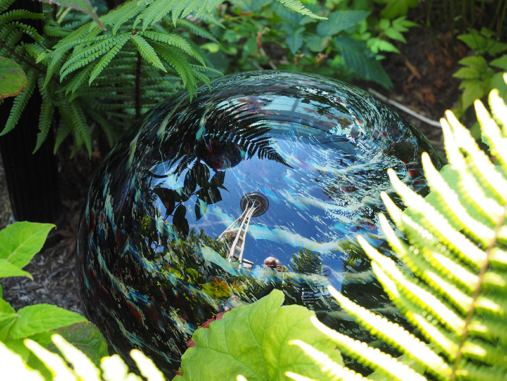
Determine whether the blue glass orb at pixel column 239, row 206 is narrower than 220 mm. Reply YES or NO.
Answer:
NO
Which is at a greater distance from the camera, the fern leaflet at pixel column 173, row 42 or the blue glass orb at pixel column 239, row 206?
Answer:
the fern leaflet
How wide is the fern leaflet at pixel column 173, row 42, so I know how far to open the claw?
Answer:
The fern leaflet at pixel column 173, row 42: about 18 mm.
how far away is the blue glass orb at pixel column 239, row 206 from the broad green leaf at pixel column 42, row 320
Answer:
My estimate is 274 mm.
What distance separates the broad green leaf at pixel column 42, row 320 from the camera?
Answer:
I'd estimate 732 mm.
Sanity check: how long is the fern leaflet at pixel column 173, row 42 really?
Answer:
My estimate is 109 mm.
